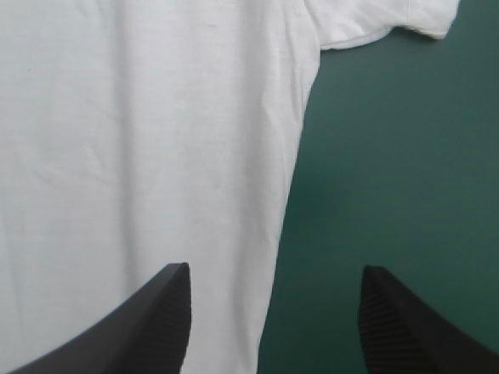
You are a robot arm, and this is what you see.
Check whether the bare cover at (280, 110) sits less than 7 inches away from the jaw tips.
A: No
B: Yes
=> B
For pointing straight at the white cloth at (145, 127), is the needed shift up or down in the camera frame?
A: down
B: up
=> B
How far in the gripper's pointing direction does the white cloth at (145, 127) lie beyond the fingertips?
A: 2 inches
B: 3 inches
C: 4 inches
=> C
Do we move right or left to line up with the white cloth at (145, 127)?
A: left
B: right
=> A
